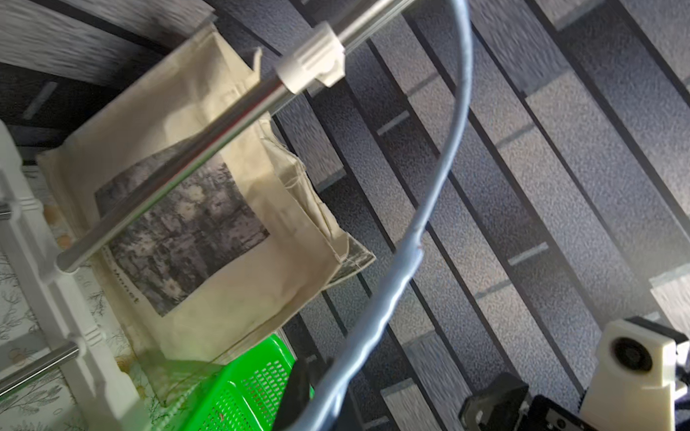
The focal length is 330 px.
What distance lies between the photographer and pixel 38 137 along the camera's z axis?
42.0cm

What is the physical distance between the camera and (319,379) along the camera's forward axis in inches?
3.22

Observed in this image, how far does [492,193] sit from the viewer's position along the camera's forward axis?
0.65m

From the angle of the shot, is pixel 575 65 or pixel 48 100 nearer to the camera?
pixel 48 100

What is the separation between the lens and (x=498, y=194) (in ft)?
2.13

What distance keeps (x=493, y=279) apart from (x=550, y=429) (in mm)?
400

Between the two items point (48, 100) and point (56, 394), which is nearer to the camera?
point (56, 394)

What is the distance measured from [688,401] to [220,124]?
0.37 metres

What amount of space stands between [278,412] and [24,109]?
514 millimetres

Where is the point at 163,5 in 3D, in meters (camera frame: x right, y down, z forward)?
(-0.219, -0.237, 0.361)

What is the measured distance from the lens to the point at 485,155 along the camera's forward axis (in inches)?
25.38

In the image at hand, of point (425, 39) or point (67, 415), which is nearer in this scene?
point (67, 415)

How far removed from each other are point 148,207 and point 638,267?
74.4cm

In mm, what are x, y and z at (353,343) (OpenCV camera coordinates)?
(1, 24, 71)

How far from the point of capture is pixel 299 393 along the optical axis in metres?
0.08

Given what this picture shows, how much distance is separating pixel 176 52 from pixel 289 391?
1.251ft

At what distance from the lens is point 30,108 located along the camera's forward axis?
37.4 cm

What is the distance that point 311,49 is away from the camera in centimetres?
23.3

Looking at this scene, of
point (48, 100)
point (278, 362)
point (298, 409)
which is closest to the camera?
point (298, 409)

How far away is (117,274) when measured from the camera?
0.38 meters

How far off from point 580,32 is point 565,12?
0.04 meters

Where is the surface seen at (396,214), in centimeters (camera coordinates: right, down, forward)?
(10.2, -0.4, 70.1)

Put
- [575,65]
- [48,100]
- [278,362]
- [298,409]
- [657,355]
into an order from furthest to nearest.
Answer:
[575,65] > [278,362] > [48,100] > [657,355] > [298,409]
